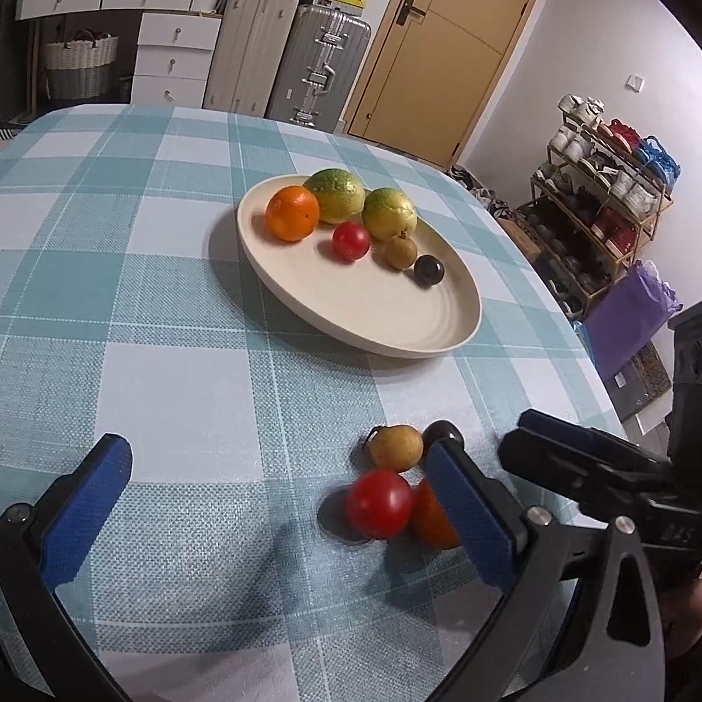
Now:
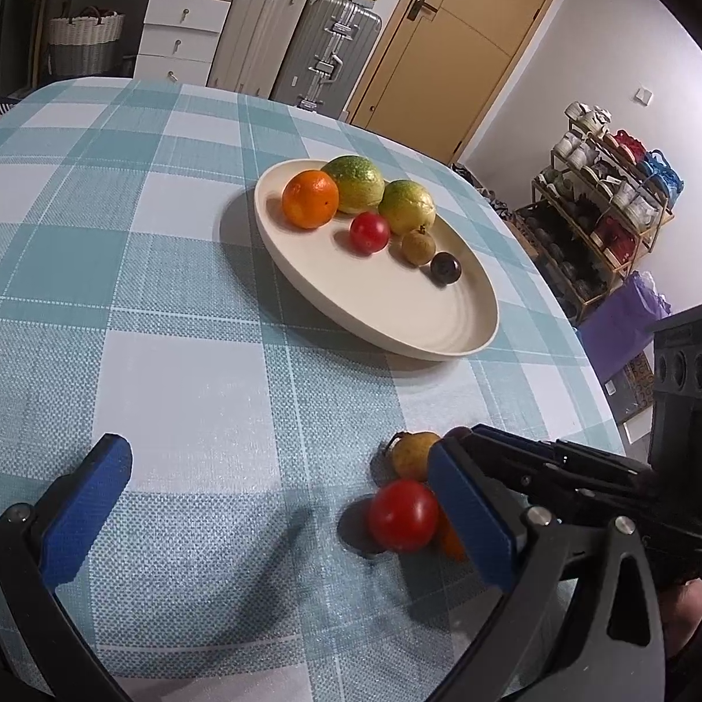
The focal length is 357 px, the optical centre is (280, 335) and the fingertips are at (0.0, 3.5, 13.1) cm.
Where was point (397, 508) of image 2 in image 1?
[371, 496]
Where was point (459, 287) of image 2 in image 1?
[444, 288]
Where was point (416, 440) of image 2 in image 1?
[390, 432]
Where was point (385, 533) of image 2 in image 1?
[361, 520]
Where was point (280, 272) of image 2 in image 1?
[263, 284]
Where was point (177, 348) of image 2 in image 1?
[171, 356]
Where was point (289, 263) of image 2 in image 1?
[268, 275]
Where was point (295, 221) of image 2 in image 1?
[279, 235]
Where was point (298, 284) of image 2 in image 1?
[279, 294]
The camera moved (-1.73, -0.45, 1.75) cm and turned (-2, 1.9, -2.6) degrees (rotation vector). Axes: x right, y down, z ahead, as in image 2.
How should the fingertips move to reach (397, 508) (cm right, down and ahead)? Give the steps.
Same point in image 1: (371, 496)
Lens distortion: too large to triangulate
Estimated depth ≈ 13.1 cm
Right of the camera ≈ 4.9 cm
Down from the camera ≈ 7.2 cm
From the fingertips = (right, down, depth) − fingertips = (4.9, 7.2, 13.1) − (0.0, 3.5, 13.1) = (4.9, 3.7, 0.0) cm
Between the fingers? no
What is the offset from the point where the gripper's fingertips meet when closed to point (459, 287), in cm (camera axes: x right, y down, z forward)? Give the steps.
Same point in image 1: (444, 288)
Lens distortion: too large to triangulate
Estimated depth ≈ 28.8 cm
Right of the camera ≈ 16.0 cm
Down from the camera ≈ -4.3 cm
From the fingertips = (right, down, depth) − fingertips = (16.0, -4.3, 28.8) − (0.0, 3.5, 13.1) = (16.0, -7.8, 15.7) cm
Between the fingers? no
